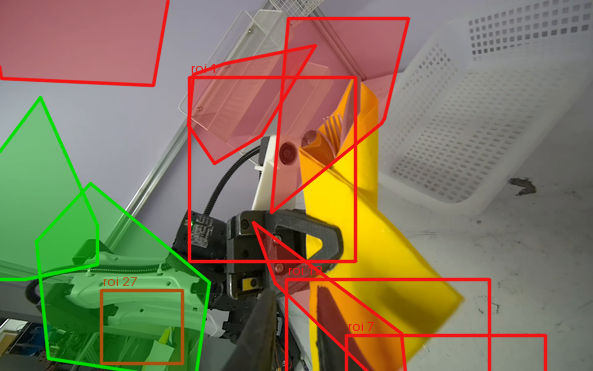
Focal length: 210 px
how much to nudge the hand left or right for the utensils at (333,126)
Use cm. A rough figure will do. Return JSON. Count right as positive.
{"right_cm": 3}

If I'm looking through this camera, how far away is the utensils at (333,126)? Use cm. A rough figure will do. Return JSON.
{"result_cm": 15}

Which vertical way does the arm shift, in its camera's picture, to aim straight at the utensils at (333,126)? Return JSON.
{"result": "up"}

